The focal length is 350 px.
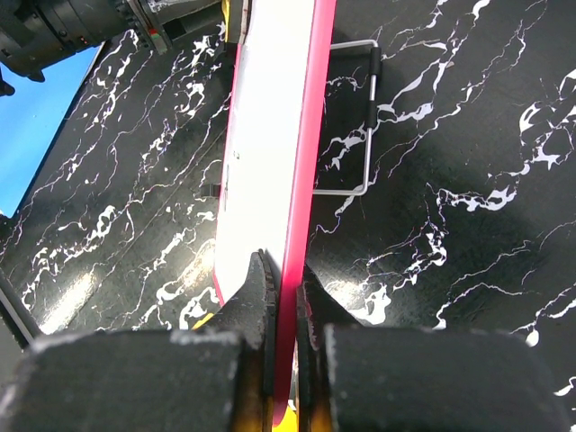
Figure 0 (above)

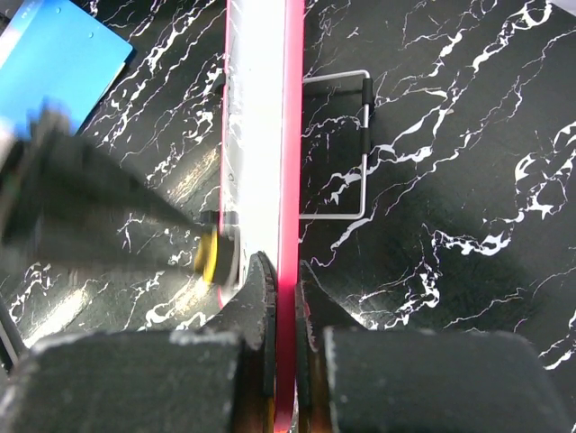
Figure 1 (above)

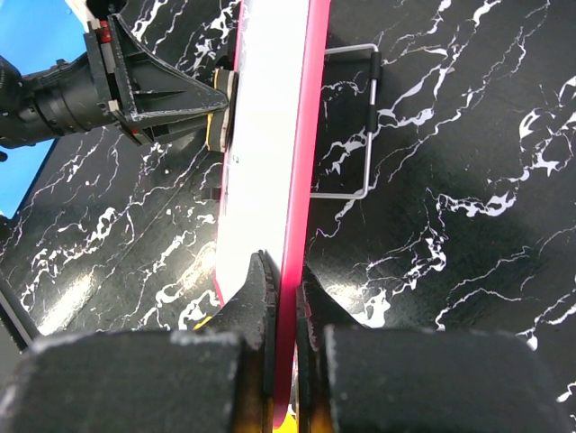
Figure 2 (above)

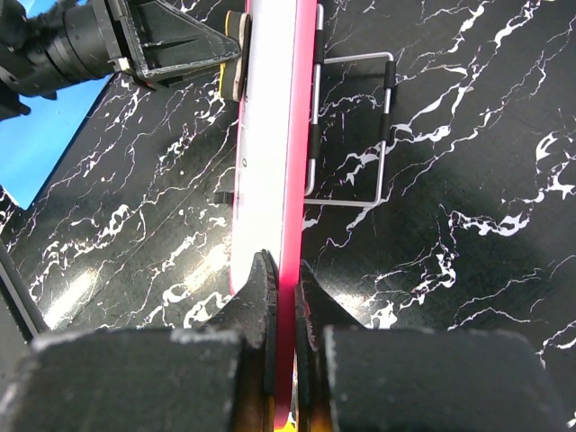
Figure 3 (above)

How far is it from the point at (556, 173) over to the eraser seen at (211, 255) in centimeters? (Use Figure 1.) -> 30.4
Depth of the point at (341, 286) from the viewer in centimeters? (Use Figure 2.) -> 35.2
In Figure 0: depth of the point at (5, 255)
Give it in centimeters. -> 50.4
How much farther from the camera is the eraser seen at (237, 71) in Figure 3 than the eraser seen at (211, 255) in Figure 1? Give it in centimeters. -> 8.5
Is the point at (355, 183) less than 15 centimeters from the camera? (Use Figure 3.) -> nope
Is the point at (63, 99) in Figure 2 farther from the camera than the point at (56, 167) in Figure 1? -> yep
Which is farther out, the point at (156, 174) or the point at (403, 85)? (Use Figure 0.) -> point at (156, 174)
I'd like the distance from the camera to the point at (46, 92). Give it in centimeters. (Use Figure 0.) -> 48.8
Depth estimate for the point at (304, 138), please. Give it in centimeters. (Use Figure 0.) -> 11.2
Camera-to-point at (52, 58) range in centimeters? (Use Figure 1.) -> 52.7
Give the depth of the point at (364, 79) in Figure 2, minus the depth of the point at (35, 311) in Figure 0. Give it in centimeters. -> -12.5
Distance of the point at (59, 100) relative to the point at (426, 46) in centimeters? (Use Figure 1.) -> 50.3
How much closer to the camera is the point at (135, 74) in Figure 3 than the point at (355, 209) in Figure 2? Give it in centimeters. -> 6.0
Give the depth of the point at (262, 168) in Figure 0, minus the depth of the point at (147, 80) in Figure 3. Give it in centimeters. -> -13.4
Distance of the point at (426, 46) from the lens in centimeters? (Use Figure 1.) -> 36.1
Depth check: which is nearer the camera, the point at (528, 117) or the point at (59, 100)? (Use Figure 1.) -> point at (528, 117)
